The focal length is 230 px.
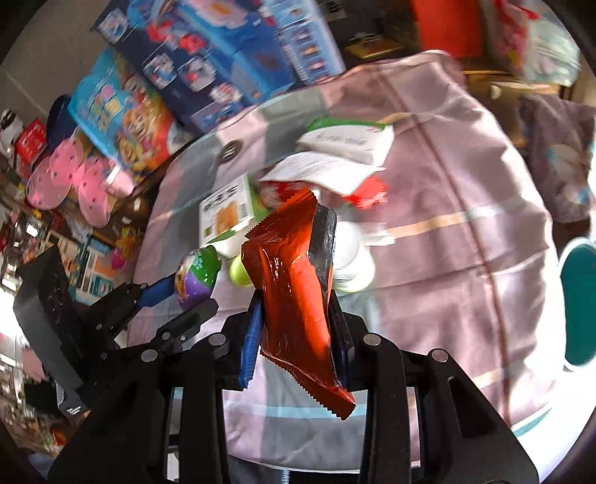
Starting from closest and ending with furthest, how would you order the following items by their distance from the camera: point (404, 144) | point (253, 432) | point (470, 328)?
point (470, 328) < point (253, 432) < point (404, 144)

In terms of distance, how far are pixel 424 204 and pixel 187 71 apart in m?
0.539

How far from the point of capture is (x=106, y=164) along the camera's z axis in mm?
639

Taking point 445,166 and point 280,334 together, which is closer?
point 280,334

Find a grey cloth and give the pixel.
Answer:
(559, 156)

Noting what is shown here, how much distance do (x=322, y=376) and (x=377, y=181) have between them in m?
0.254

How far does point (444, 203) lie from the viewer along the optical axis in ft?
0.836

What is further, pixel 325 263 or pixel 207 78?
pixel 207 78

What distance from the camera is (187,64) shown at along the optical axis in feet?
1.149

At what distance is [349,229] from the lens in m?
0.210

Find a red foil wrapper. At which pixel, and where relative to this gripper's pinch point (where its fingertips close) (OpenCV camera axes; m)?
[298,298], offset (0.000, -0.013, -0.039)

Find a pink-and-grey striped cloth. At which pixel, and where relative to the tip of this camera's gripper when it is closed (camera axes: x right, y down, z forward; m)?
[465, 231], offset (0.213, -0.048, 0.099)

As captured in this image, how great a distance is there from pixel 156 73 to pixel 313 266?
0.580 metres

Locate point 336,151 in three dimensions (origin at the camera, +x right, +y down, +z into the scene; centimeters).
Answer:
(6.6, -14.2, 34.3)

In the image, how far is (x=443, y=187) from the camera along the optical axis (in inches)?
10.37

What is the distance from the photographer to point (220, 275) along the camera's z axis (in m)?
0.365

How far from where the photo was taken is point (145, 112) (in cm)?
52.2

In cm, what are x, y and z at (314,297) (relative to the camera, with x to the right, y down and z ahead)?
(0.8, 2.3, 9.0)

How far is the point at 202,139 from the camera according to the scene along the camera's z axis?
1.766ft

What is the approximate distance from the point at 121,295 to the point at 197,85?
0.480 meters
